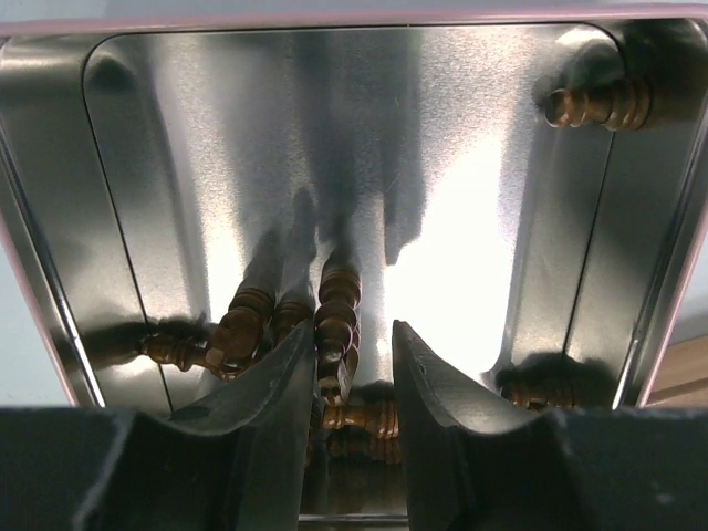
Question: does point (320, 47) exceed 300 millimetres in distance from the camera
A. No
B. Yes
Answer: A. No

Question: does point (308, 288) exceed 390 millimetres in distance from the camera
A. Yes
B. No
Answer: B. No

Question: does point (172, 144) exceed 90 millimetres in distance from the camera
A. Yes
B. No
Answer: A. Yes

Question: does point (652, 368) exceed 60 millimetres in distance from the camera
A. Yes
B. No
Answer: A. Yes

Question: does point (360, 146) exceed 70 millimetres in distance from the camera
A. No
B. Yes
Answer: B. Yes

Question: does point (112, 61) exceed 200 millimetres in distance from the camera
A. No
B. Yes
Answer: A. No

